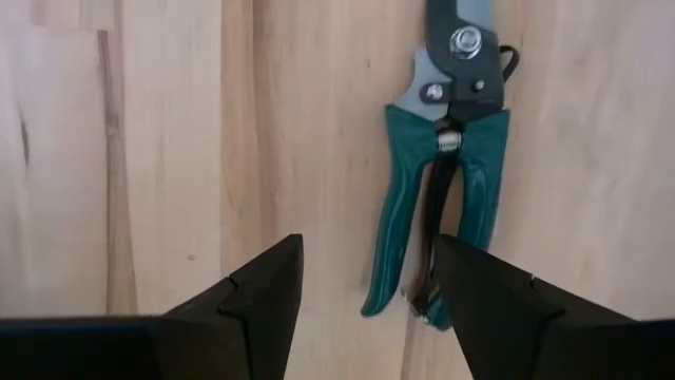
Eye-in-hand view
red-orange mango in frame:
no
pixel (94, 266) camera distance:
0.166 metres
